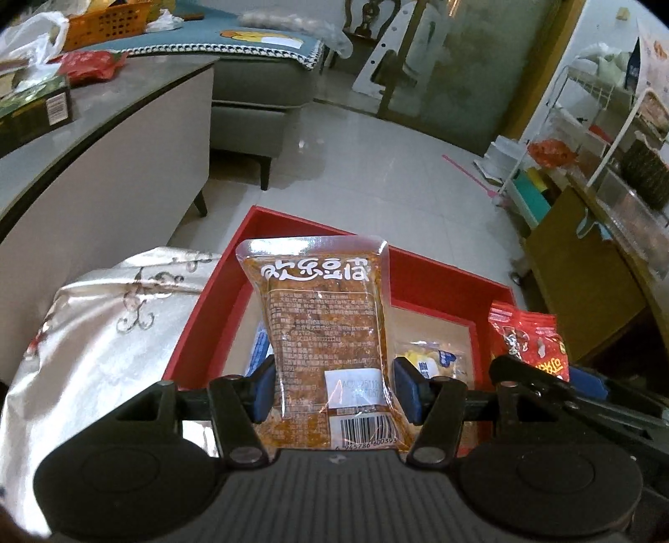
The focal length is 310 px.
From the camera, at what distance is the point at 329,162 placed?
104.9 centimetres

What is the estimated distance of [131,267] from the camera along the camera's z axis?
253mm

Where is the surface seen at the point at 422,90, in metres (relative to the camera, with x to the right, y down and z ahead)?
(0.481, -1.124, 1.438)

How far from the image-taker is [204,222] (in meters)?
0.716

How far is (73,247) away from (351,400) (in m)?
0.314

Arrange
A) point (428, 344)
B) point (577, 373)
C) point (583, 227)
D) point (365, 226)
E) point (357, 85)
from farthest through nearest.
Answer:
point (357, 85), point (365, 226), point (583, 227), point (428, 344), point (577, 373)

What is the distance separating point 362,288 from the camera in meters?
0.156

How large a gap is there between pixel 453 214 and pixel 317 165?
51.3 cm

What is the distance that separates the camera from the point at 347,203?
91.7cm

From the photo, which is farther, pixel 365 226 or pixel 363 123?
pixel 363 123

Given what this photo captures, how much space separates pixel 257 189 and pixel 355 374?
0.815 metres

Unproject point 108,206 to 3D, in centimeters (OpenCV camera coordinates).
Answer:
(-27.3, -10.0, 28.9)

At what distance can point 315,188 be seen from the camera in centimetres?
92.2

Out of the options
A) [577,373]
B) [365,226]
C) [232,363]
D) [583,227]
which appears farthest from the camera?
[365,226]

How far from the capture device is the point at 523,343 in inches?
6.10

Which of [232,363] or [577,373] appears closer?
[577,373]

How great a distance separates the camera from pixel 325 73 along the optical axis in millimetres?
2015

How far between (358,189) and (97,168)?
0.833 metres

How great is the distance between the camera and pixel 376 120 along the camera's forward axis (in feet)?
4.884

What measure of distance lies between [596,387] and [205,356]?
281mm

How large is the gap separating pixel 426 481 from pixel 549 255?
872 mm

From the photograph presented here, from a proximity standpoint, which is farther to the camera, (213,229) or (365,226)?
(365,226)

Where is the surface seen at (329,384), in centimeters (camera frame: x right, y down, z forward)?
(-0.3, 4.3, 13.7)
